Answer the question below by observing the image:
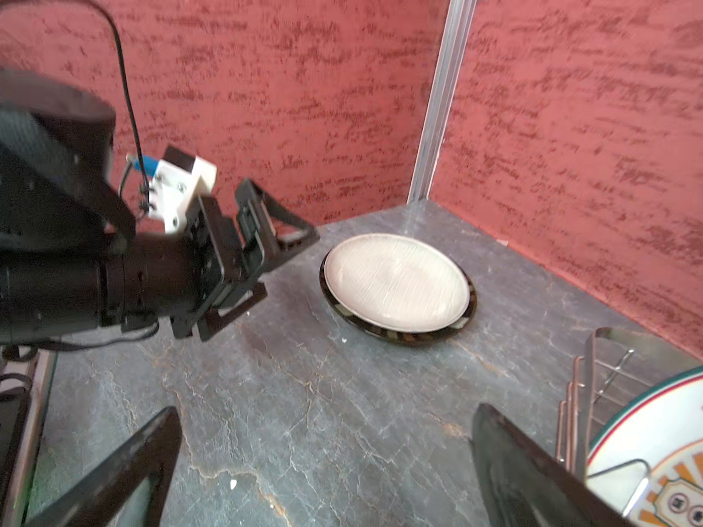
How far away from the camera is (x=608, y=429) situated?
27.1cm

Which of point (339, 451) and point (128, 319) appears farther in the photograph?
point (339, 451)

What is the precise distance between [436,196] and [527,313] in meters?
0.37

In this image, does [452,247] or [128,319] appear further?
[452,247]

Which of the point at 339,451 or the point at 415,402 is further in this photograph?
the point at 415,402

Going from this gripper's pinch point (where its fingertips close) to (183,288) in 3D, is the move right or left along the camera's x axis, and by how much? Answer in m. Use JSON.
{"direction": "left", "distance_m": 0.100}

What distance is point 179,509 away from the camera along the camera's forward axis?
0.23 m

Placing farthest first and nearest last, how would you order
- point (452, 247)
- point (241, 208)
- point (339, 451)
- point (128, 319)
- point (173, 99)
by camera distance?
point (452, 247), point (173, 99), point (339, 451), point (241, 208), point (128, 319)

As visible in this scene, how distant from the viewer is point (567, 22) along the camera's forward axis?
1.519 feet

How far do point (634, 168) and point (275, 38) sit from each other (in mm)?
538

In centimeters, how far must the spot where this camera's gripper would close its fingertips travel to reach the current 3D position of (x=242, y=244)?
13.8

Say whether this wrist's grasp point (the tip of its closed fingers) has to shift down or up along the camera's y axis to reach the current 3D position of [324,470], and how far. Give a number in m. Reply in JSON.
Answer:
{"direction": "down", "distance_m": 0.124}

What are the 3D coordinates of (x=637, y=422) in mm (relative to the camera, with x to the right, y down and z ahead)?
(220, 116, 258)

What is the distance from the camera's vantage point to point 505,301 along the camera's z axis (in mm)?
477

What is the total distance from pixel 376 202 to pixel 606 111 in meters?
0.41

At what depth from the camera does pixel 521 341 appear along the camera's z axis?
41.8cm

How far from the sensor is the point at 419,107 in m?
0.65

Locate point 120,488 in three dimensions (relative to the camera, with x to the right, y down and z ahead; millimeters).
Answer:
(-55, 50, 67)

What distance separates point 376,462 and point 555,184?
503 millimetres

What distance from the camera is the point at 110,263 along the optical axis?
15.3 centimetres

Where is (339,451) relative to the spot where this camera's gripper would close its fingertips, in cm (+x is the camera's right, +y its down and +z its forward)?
(-0.1, 11.5, 18.4)

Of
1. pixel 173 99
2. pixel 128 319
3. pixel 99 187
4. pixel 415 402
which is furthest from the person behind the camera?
pixel 173 99

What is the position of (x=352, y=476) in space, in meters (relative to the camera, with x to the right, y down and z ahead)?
(-0.001, 0.175, 0.266)

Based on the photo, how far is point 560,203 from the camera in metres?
0.54

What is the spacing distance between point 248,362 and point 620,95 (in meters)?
0.59

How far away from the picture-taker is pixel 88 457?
24.7 cm

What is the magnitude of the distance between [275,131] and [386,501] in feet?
1.63
